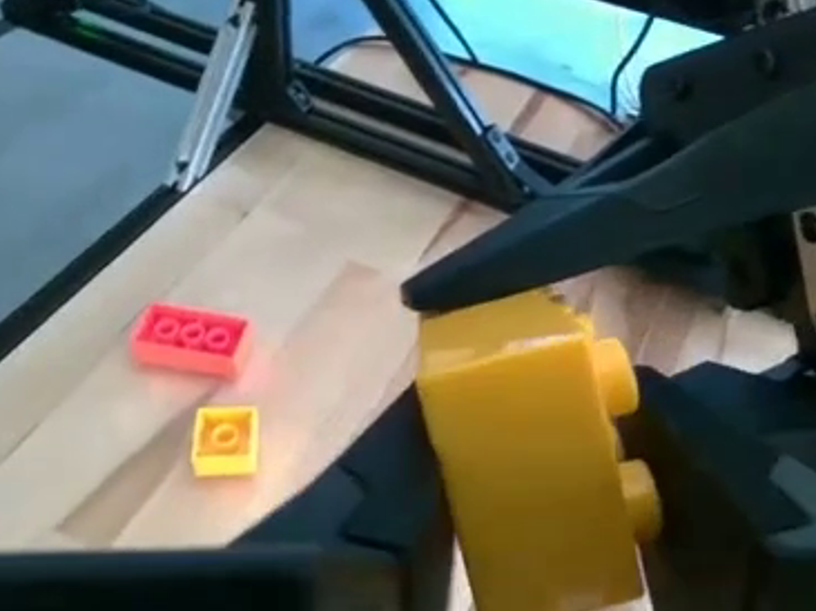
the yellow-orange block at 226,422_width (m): 0.04
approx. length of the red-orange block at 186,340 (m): 0.07
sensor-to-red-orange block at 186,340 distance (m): 0.44
